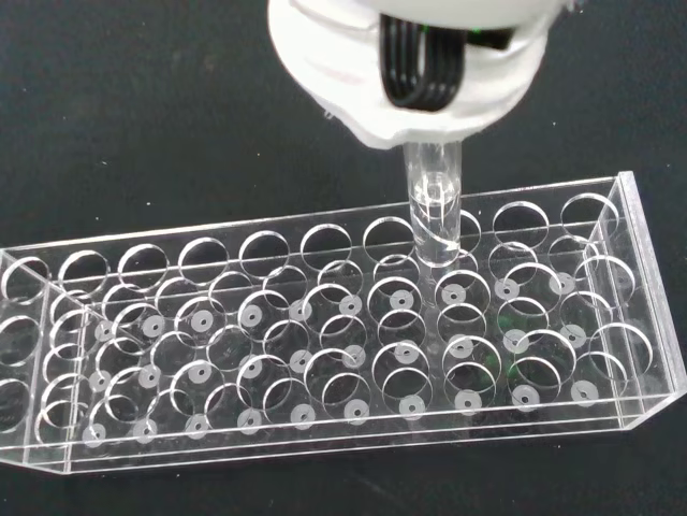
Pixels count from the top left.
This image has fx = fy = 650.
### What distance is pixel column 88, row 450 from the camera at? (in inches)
Close to 11.6 inches.

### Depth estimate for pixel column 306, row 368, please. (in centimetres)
Depth: 30.1 centimetres.

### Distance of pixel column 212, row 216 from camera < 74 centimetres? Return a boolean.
true

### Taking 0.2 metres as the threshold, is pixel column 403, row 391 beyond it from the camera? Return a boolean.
true

